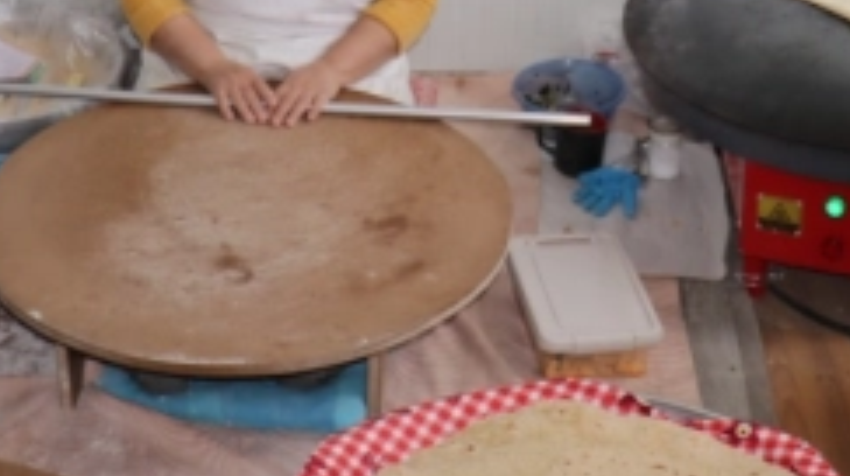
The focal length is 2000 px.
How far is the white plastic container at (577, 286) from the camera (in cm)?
324.6
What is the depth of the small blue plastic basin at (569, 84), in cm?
383.2
